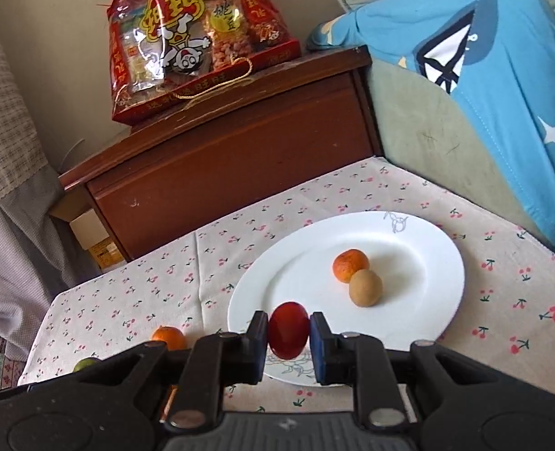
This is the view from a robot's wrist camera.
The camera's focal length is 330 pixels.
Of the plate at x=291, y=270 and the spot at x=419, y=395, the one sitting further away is the plate at x=291, y=270.
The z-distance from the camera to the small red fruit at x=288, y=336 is 133 mm.
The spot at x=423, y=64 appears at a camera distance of 282 mm.
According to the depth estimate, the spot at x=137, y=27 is 556 mm from the camera.
